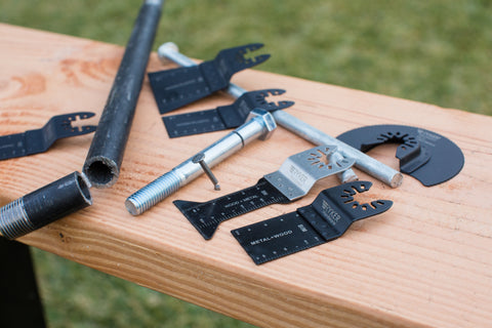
1. What would a ruler say the semicircular saw blade at <412, 150> is, lengthwise?
A) 86 mm B) 278 mm C) 154 mm
A
2. Depth estimate for the semicircular saw blade at <412, 150>, please.
A) 1017 mm B) 515 mm
B
3. Find the distance between the long threaded bolt at <302, 130> and the camera.
A) 761 mm B) 384 mm C) 272 mm D) 540 mm
D
